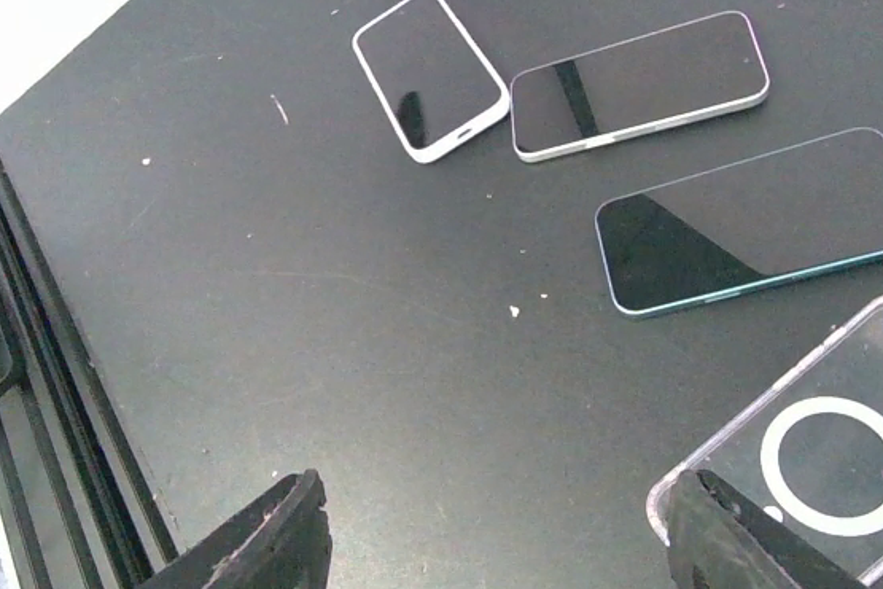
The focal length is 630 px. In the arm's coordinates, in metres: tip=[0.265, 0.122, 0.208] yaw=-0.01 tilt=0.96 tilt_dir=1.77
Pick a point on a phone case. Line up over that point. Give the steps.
Phone case: at (863, 484)
Spot straight below the gripper: (634, 574)
Gap right in the picture ~ 0.096 m
Gap up in the picture ~ 0.032 m
Picture right, in the arm's axes = (cos(yaw), sin(yaw)) = (cos(-0.01), sin(-0.01)) = (1.000, -0.010)
Picture up, in the arm's axes = (-sin(yaw), cos(yaw)) = (0.010, 1.000)
Move = gap right * picture right + gap up * picture up = 0.096 * (1.000, -0.010) + 0.032 * (0.010, 1.000) = (0.096, 0.031) m
Target = tip + move = (0.265, 0.122) + (0.096, 0.031) = (0.361, 0.153) m
Distance to move = sqrt(0.096**2 + 0.031**2) = 0.101 m
Already lined up (within 0.02 m)? 0.101 >= 0.02, so no
